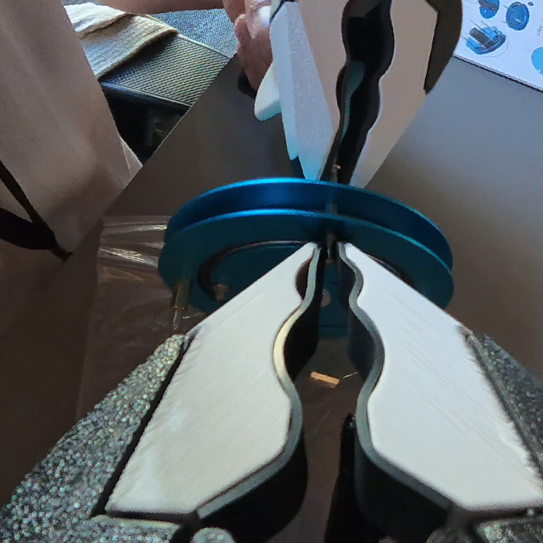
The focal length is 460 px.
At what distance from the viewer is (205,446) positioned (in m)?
0.073

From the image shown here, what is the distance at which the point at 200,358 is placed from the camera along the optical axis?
3.58 inches

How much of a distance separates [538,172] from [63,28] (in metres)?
0.308

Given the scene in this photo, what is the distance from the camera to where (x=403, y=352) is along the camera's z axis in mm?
87

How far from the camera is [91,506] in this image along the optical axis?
0.067 meters

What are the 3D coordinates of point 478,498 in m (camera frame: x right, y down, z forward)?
(0.029, 0.032, 0.059)

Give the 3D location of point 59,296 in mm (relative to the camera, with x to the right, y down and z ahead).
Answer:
(-106, 14, 257)

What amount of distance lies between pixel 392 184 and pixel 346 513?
0.200m

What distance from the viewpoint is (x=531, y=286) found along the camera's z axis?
0.877 ft

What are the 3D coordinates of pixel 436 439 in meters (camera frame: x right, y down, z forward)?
(0.027, 0.027, 0.069)

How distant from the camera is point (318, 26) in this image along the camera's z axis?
0.528 ft

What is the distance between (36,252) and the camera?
0.883 feet

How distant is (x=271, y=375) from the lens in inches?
3.35

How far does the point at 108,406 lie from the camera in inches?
3.27
